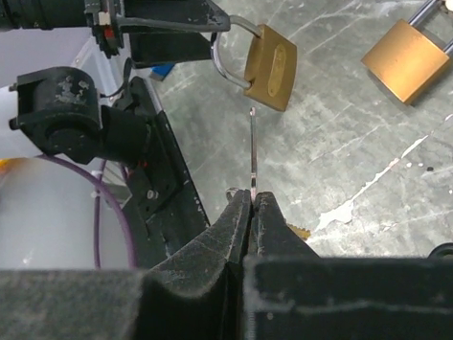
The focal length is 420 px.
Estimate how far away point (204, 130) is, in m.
0.466
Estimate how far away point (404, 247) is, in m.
0.297
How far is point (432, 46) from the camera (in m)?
0.302
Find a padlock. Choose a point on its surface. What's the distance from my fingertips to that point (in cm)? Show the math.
Where the fingertips would meet: at (256, 200), depth ≈ 14.9 cm
Padlock: at (266, 83), depth ≈ 37.6 cm
Forward = object depth - fingertip depth = 37.6 - 14.9 = 22.7 cm
Right of the fingertips ≈ 0.0 cm
Down from the fingertips ≈ -7.7 cm
Straight-line distance = √(forward² + right² + down²) = √(22.7² + 0.0² + (-7.7)²) = 24.0 cm
